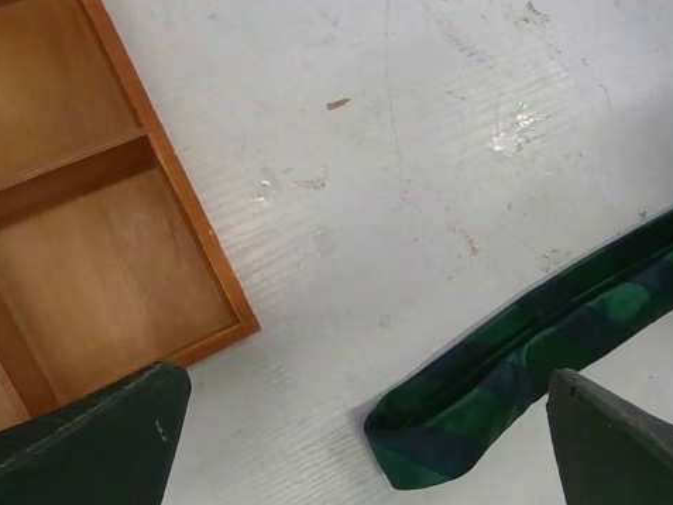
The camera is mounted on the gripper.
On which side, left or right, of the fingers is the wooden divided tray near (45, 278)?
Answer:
Left.
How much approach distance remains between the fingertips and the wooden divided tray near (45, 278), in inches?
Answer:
3.6 inches.
